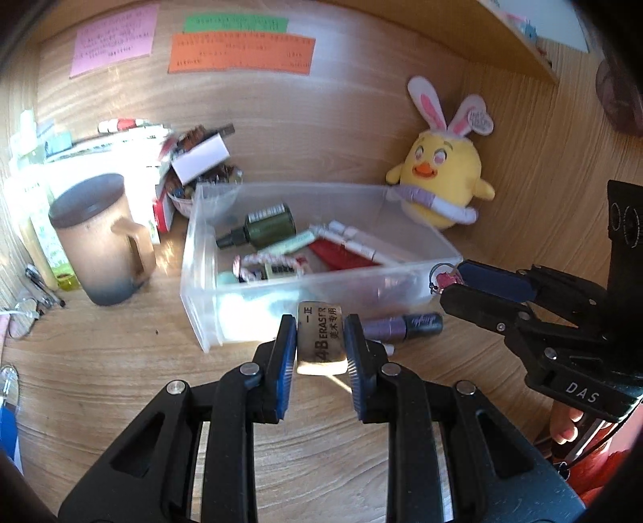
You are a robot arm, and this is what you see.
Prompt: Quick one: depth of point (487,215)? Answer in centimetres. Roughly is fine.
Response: 38 centimetres

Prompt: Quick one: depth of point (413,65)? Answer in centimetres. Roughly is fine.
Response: 32 centimetres

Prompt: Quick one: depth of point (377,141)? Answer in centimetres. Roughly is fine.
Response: 41 centimetres

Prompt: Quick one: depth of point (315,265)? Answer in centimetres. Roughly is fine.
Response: 29 centimetres

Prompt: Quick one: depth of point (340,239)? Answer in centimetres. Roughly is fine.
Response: 29 centimetres

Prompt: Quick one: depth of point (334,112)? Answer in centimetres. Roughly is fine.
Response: 35 centimetres

